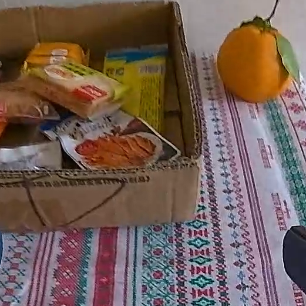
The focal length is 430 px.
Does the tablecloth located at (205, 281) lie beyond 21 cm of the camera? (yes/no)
Yes.
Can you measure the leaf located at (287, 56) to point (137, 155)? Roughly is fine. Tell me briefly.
The distance from the leaf located at (287, 56) to point (137, 155) is 19 cm.
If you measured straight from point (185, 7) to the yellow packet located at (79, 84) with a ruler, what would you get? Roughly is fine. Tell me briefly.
The yellow packet located at (79, 84) lies at a distance from point (185, 7) of about 19 cm.
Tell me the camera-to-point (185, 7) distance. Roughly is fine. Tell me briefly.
The camera sees point (185, 7) at a depth of 49 cm.
